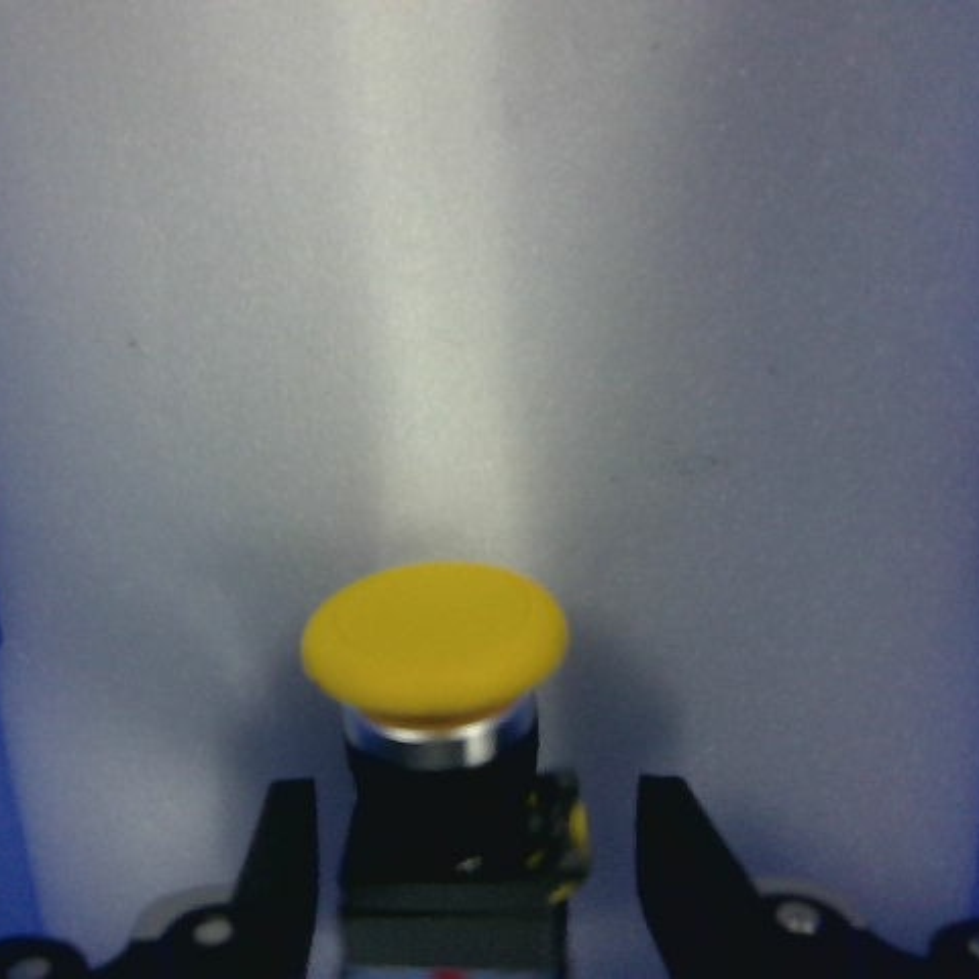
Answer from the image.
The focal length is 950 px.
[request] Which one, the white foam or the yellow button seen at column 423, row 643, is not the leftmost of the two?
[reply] The white foam.
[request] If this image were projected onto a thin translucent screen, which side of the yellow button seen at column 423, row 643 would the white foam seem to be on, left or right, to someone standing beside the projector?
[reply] Right.
